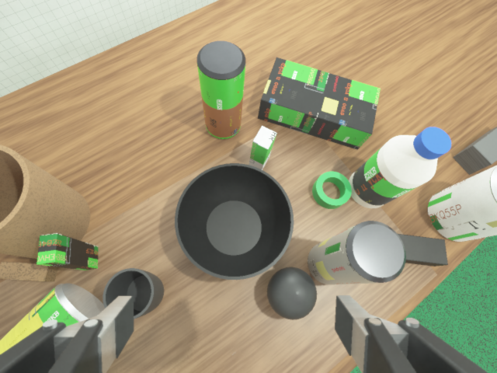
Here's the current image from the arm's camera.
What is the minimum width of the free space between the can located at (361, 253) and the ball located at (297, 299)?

1 centimeter

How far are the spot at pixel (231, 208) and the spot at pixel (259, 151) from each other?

9 centimeters

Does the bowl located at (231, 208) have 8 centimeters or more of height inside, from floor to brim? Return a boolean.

false

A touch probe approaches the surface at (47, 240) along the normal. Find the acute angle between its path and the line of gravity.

0 degrees

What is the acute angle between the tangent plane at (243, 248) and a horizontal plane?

1 degree

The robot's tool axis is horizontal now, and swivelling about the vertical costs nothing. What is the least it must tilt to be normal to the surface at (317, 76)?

90 degrees

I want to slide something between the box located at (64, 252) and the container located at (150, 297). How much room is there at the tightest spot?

4 centimeters

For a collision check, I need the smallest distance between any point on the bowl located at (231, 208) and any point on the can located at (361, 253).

4 centimeters

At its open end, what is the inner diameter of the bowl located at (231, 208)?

13 centimeters

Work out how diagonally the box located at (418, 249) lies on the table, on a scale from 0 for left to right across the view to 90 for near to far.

6 degrees

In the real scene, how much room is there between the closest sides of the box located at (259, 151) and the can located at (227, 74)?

4 centimeters

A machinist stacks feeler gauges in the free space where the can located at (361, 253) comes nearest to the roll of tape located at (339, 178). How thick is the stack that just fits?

5 centimeters

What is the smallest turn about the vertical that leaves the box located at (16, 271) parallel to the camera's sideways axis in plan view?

3 degrees

